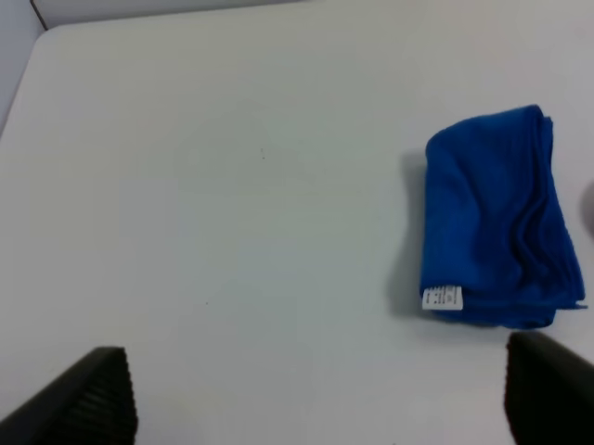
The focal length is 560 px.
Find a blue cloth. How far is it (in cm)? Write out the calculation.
Position in the image: (497, 241)
Opposite edges: (469, 118), (509, 326)
Apparent size = √((509 − 469)² + (326 − 118)²) = 212 px
True size ≈ 14.1 cm
Distance = focal length × true size / apparent size = 560 × 14.1 / 212 = 37.2 cm
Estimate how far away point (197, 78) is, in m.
0.528
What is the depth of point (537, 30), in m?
0.497
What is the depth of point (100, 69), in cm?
55.1
